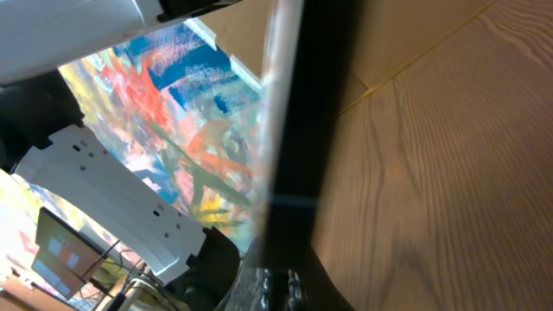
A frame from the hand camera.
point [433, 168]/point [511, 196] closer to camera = Point [511, 196].
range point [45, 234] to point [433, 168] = 199.2 centimeters.
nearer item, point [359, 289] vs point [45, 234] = Point [359, 289].
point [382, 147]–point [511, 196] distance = 24.5 centimeters.
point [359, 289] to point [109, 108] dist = 105.8 centimeters.
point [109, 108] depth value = 103.5 centimeters.
